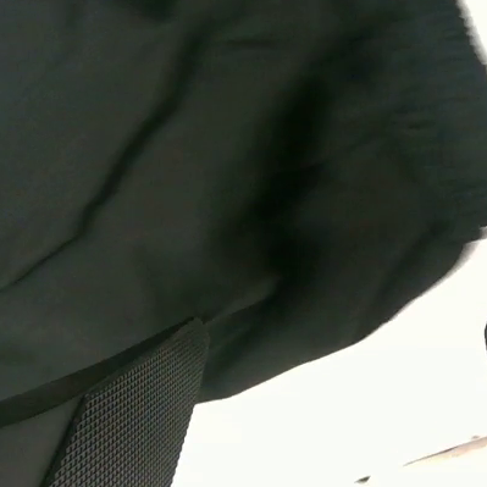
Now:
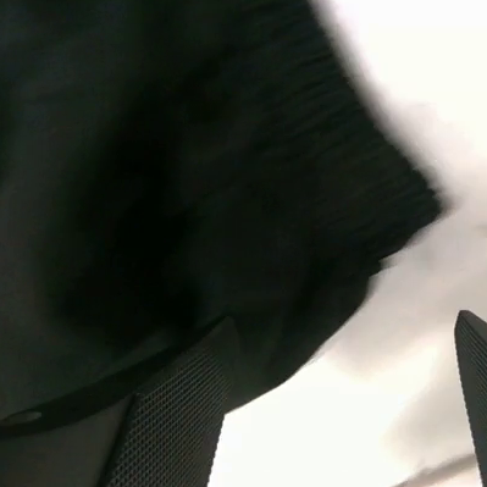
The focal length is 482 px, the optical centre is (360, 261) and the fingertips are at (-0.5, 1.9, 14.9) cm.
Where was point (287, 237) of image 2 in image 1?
[408, 197]
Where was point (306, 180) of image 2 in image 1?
[433, 147]
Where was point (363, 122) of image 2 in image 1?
out of view
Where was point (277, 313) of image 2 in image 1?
[381, 267]
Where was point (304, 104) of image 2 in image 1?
[440, 78]
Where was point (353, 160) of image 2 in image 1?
[476, 133]
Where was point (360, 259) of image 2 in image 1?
[469, 224]
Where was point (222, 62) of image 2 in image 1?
[381, 27]
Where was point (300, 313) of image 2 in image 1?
[406, 268]
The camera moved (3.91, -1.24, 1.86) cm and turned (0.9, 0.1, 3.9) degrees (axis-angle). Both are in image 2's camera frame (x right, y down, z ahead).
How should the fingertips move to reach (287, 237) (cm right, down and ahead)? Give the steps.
Match in image 1: (408, 197)
Lens distortion: small
Without the rotation = (408, 197) rotated by (-0.9, -0.1, -3.9) degrees = (403, 202)
Disparity in x = 403 - 287 = 116 px
Pixels from centre = 403 - 360 = 43 px
Depth = (focal length · move right - pixels from centre · move ahead) / disparity = (482 · 3.91 - 43 · 1.86) / 116 = (1884.62 - 79.98) / 116 = 1804.64 / 116 = 15.6 cm
Right of the camera = (x - centre x) · depth / focal length = (287 - 360) · 15.6 / 482 = -2.4 cm
Down from the camera = (y - centre y) · depth / focal length = (237 - 261) · 15.6 / 482 = -0.8 cm
Offset = (right, down, depth) - fingertips = (-2.4, -0.8, 15.6) - (-0.5, 1.9, 14.9) = (-1.9, -2.7, 0.7) cm
If I closed now, would that point be between the fingertips? no
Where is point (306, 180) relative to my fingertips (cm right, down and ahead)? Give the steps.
Match in image 1: (433, 147)
Lens distortion: small
Without the rotation = (433, 147) rotated by (-0.9, -0.1, -3.9) degrees = (424, 150)
Disparity in x = 424 - 306 = 118 px
Pixels from centre = 424 - 360 = 64 px
Depth = (focal length · move right - pixels from centre · move ahead) / disparity = (482 · 3.91 - 64 · 1.86) / 118 = (1884.62 - 119.04) / 118 = 1765.58 / 118 = 15.0 cm
Right of the camera = (x - centre x) · depth / focal length = (306 - 360) · 15.0 / 482 = -1.7 cm
Down from the camera = (y - centre y) · depth / focal length = (180 - 261) · 15.0 / 482 = -2.5 cm
Offset = (right, down, depth) - fingertips = (-1.7, -2.5, 15.0) - (-0.5, 1.9, 14.9) = (-1.2, -4.4, 0.1) cm
If I closed now, would that point be between the fingertips? no
